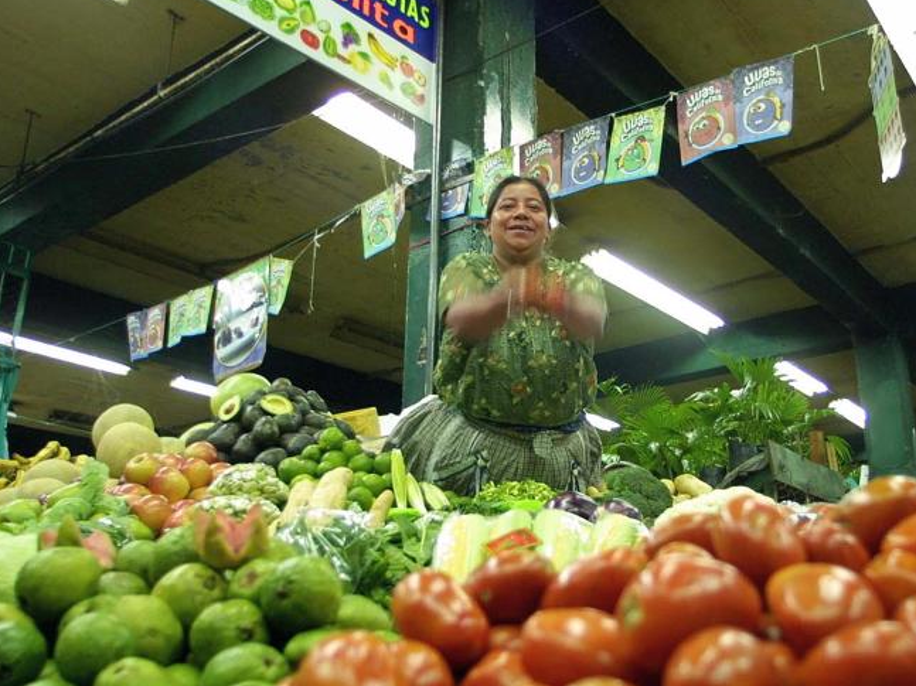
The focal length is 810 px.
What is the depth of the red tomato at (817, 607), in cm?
94.9
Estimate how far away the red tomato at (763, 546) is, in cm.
113.9
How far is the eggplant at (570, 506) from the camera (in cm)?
307.4
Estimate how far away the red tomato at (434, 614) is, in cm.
118.7
